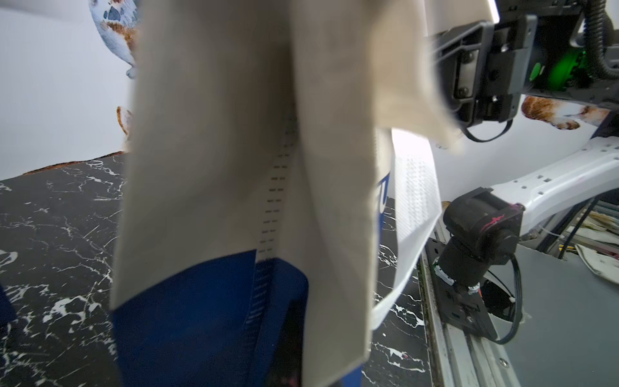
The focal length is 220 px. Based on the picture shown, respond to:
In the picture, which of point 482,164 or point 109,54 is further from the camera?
point 482,164

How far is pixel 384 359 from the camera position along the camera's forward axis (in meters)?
0.082

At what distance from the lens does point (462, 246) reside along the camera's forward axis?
0.338m

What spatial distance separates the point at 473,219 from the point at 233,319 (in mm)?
357

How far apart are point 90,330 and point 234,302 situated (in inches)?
9.59

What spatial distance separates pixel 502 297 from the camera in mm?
371

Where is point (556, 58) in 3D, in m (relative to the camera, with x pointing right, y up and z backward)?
(0.220, 0.105, -0.187)

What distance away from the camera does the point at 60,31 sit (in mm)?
396

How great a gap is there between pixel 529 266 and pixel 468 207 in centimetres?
31.8

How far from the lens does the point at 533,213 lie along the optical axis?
0.983 ft

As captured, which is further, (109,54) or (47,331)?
(109,54)

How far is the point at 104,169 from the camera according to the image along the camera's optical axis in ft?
1.479

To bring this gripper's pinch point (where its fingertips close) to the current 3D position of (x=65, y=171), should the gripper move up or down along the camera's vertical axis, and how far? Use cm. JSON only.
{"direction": "up", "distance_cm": 8.1}

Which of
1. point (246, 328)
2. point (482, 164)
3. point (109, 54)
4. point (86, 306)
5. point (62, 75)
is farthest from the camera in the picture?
point (482, 164)

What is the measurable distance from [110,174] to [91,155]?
113 mm

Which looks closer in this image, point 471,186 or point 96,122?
point 96,122

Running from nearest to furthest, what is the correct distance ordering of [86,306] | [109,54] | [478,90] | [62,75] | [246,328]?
[246,328] → [478,90] → [86,306] → [62,75] → [109,54]

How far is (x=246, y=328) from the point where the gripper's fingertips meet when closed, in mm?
25

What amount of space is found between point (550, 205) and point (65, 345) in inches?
23.31

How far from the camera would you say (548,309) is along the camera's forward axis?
1.213 feet

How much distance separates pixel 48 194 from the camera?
1.173 ft

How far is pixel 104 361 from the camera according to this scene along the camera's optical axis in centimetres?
19.5

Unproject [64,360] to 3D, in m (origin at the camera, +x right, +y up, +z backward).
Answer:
(-0.210, -0.142, -0.190)

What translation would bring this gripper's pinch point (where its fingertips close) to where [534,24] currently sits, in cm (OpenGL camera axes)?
(14.7, 14.8, -4.1)

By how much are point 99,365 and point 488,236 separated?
457 millimetres

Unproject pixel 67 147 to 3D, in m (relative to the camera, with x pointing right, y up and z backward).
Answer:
(-0.494, 0.080, -0.452)

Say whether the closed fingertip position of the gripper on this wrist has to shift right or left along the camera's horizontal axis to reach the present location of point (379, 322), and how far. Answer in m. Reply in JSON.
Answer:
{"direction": "right", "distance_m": 0.028}
